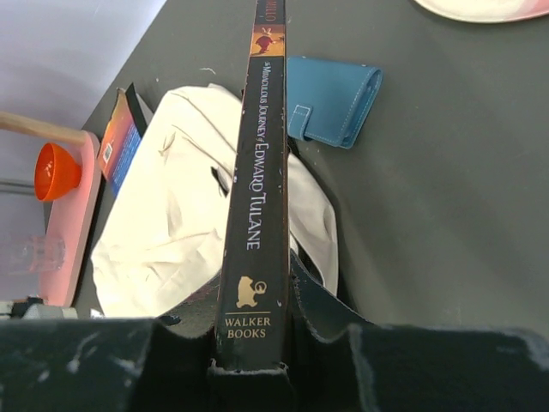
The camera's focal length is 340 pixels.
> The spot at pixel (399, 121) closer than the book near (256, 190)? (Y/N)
N
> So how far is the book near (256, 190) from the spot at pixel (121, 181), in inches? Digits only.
20.8
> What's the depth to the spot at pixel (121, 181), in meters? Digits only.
0.555
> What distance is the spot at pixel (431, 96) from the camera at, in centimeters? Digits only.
27.2
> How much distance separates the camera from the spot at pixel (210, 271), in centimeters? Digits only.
38.3
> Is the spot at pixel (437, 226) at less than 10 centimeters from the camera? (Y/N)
N
